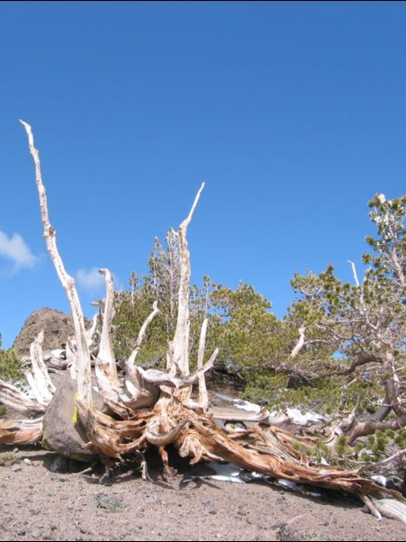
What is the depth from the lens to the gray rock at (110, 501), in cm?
534.8
